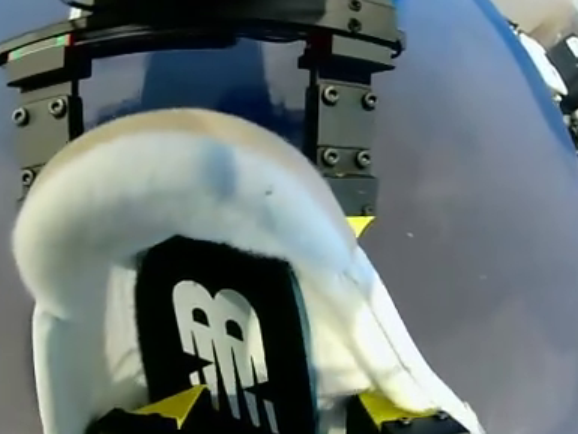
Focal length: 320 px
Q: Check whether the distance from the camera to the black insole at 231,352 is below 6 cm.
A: No.
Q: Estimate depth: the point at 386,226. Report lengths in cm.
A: 16.6 cm.
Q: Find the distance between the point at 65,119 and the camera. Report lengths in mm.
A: 76 mm.
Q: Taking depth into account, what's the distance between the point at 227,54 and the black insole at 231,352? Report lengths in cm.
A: 16.6 cm.
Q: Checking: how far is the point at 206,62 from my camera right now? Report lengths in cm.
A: 17.1 cm.
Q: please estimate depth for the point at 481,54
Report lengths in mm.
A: 245 mm.
